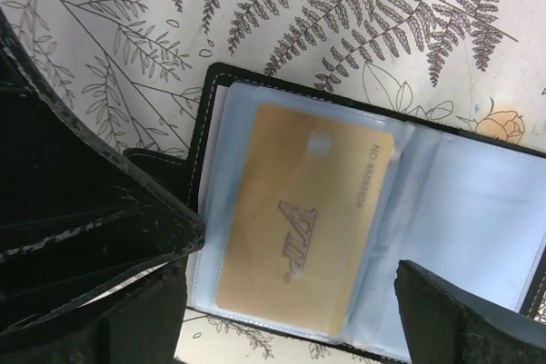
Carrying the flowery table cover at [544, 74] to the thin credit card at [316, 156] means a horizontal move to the left in the frame.
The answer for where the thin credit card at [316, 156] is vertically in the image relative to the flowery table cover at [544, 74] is down.
